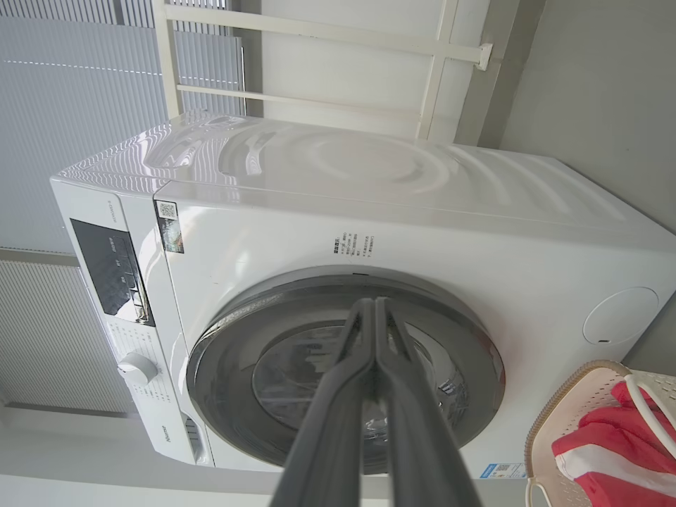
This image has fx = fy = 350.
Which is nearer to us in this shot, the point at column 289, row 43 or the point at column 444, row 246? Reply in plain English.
Looking at the point at column 289, row 43 and the point at column 444, row 246, what sits nearer the lens is the point at column 444, row 246.
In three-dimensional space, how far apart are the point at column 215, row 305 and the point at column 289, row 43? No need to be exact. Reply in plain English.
The point at column 215, row 305 and the point at column 289, row 43 are 38 in apart.
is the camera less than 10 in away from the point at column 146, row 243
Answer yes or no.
no
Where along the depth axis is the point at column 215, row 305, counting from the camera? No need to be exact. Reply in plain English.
Measured from the camera, the point at column 215, row 305 is 17 in away.
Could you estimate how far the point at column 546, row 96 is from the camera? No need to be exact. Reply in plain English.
The point at column 546, row 96 is at a depth of 33 in.
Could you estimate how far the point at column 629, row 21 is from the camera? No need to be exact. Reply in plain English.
The camera is separated from the point at column 629, row 21 by 23 in.
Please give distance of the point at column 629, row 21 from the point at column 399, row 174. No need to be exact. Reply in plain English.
The straight-line distance between the point at column 629, row 21 and the point at column 399, row 174 is 21 in.
